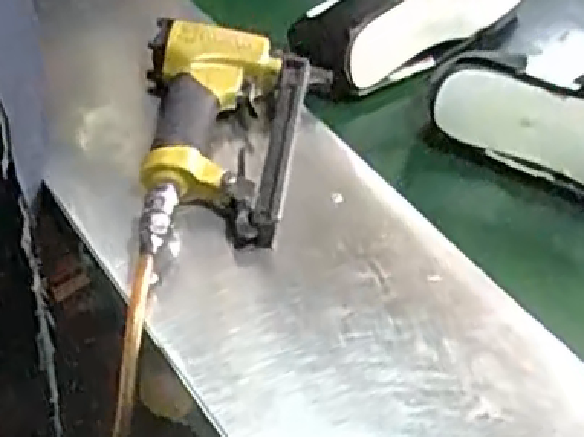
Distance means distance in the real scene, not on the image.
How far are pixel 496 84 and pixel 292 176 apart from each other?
0.18 metres

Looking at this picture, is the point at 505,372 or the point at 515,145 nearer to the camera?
the point at 505,372

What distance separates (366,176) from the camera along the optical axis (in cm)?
66.5

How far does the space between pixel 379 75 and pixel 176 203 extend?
274 millimetres

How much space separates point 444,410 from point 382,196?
18.1 centimetres

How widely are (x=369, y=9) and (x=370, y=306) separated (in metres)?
0.30

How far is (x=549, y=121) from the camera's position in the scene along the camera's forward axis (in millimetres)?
708

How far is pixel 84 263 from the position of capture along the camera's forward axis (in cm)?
74.0

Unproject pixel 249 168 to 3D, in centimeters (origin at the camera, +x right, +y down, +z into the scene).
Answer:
(-3.1, -3.6, 63.5)

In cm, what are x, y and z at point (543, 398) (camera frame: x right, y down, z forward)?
(15.3, 11.0, 54.4)

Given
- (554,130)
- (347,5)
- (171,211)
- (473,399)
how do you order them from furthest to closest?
(347,5)
(554,130)
(171,211)
(473,399)

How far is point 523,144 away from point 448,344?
0.23 meters

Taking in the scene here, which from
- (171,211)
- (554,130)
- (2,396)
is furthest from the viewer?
(2,396)

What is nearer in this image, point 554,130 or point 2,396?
point 554,130

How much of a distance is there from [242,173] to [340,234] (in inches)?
3.26

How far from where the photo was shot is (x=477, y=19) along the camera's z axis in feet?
2.74

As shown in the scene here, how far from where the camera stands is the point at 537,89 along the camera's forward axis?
70.0cm

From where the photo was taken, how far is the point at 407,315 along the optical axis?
0.57 meters

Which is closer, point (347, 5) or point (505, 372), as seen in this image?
point (505, 372)

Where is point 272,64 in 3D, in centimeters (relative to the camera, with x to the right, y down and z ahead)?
(-1.6, -12.3, 69.9)

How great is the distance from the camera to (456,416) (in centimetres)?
52.3

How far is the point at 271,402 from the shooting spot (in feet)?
1.70

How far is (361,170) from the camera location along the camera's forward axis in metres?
0.67
